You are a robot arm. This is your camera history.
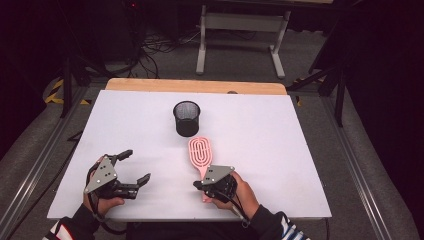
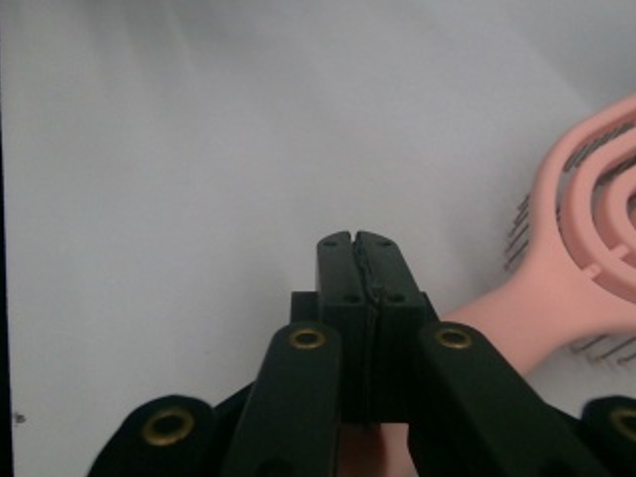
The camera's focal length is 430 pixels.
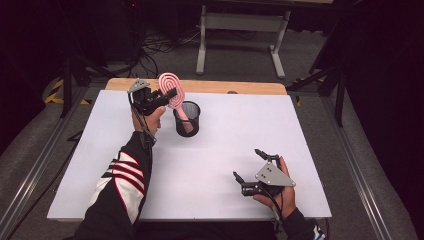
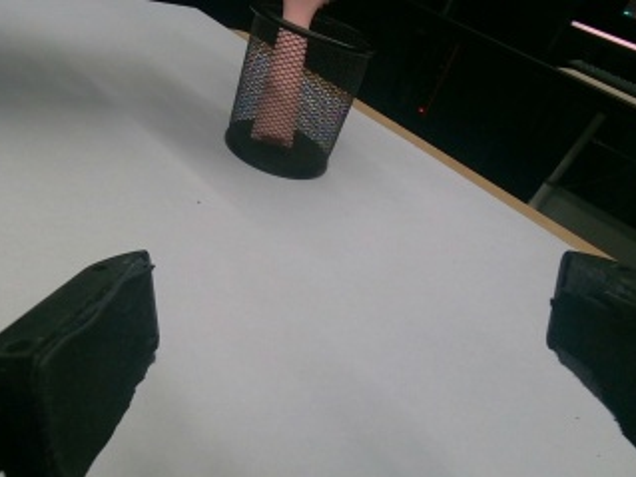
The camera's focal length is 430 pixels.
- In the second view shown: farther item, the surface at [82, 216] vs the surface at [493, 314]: the surface at [82, 216]
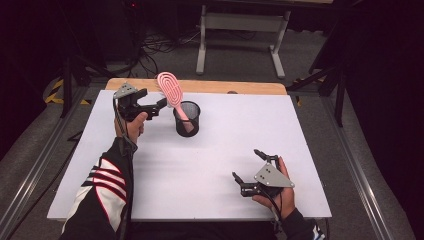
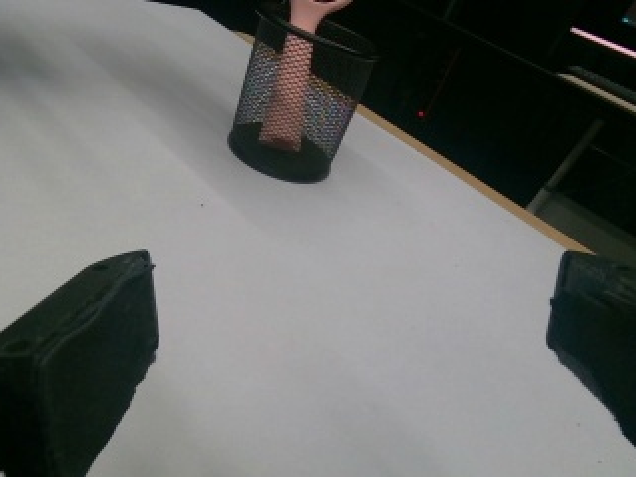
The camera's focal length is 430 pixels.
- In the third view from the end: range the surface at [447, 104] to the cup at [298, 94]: 165.0 cm
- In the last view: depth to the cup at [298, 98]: 28.4 cm
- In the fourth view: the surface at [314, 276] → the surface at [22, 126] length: 19.6 cm
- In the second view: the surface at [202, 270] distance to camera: 13.5 cm
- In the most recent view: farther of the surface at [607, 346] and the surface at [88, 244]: the surface at [88, 244]
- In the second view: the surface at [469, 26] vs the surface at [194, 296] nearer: the surface at [194, 296]
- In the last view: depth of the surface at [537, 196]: 159.3 cm
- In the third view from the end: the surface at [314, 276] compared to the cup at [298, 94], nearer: the surface at [314, 276]
